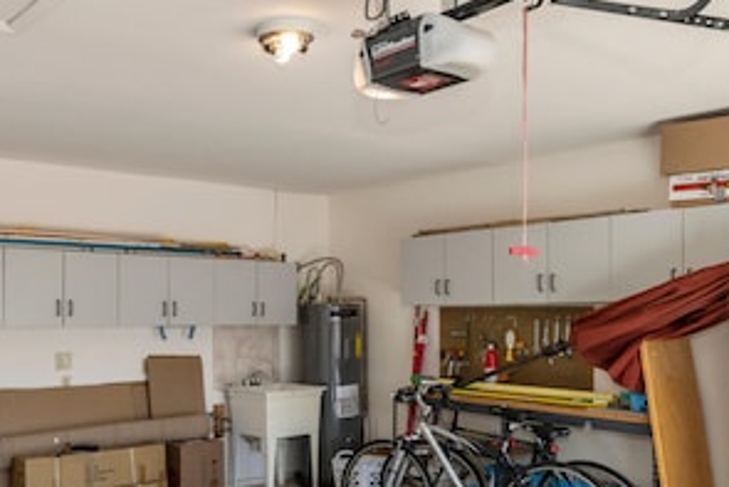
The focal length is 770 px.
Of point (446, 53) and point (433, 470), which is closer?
point (446, 53)

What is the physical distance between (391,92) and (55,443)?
3777mm

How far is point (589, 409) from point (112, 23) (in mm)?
3498

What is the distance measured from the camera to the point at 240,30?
306 centimetres

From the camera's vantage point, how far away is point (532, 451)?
4.99 metres

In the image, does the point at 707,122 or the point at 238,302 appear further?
the point at 238,302

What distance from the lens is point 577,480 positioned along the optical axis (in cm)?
456

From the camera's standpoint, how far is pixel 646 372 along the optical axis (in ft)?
14.1

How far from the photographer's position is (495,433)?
5525mm

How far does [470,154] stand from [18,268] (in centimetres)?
317

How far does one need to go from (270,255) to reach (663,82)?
3.53 m

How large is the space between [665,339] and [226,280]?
10.2 feet

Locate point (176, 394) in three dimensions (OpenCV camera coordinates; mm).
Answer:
(-1492, 1195, 5873)

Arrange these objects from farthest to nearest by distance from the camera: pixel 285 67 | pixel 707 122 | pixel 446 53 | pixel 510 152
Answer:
1. pixel 510 152
2. pixel 707 122
3. pixel 285 67
4. pixel 446 53

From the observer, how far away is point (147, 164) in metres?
5.54

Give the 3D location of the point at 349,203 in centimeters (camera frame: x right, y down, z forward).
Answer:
(-17, -34, 708)

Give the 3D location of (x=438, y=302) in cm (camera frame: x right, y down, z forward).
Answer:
(52, 46, 593)

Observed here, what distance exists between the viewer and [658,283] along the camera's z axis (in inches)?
192

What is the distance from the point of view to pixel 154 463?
5308mm

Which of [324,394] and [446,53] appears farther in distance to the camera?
[324,394]

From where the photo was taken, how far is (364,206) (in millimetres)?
6938

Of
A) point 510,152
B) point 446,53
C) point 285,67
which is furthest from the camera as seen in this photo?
point 510,152

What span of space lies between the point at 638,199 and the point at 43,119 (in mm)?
3672
